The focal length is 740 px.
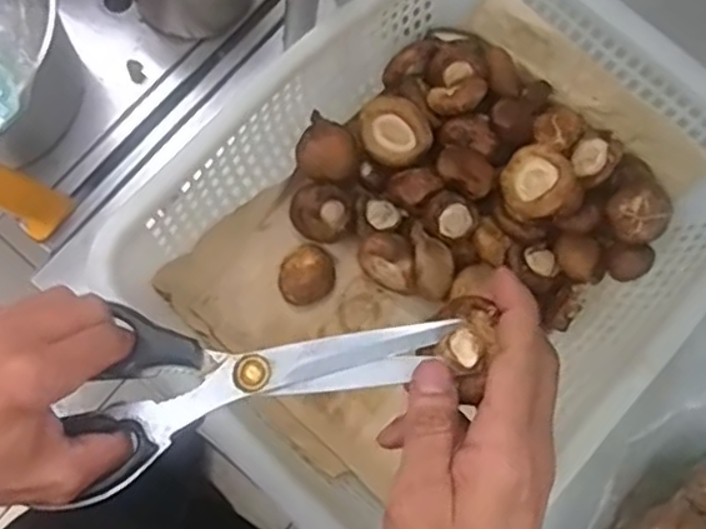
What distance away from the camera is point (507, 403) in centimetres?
30.6

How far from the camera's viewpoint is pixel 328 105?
55.8cm

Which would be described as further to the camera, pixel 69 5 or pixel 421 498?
pixel 69 5

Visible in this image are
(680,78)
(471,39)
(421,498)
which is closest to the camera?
(421,498)

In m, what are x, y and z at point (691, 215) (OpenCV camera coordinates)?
(0.246, -0.036, 0.550)

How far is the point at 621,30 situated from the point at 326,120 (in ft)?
0.72

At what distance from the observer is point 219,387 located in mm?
351

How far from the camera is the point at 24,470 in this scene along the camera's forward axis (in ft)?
1.03

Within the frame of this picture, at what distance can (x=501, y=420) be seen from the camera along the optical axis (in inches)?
11.92

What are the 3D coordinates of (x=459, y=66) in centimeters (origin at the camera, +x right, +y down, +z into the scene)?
(8.1, -15.1, 56.2)

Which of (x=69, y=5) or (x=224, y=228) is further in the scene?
(x=69, y=5)

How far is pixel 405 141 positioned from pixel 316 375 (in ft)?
0.83

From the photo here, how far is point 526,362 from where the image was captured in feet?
1.03

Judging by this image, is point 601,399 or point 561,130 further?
point 561,130

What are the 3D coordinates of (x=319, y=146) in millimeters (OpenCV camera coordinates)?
(-25, -87, 541)

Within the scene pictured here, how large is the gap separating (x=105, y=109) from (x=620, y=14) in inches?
15.99

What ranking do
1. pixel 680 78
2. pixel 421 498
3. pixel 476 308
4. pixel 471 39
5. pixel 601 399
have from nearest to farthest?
pixel 421 498 → pixel 476 308 → pixel 601 399 → pixel 680 78 → pixel 471 39

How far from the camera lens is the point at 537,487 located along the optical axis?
0.31 metres

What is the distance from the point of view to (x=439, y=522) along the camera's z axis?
0.29 metres

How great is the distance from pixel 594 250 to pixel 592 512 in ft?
0.60

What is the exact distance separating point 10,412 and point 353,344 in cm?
15.2

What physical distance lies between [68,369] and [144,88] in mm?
354

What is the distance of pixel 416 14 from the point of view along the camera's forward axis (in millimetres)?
571
